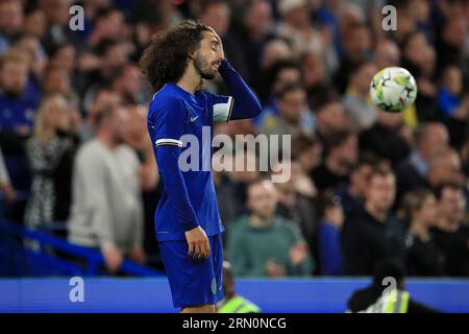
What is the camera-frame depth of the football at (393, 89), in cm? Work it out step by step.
Edge pixels: (369, 90), (417, 90)
Actual size parallel to the image plane ≈ 29.2 cm
Size in the image = 417 - 369 = 48 px
Focal length ≈ 1190 px
Distance = focal length · actual size / size in the image = 1190 · 29.2 / 48 = 723.9 cm
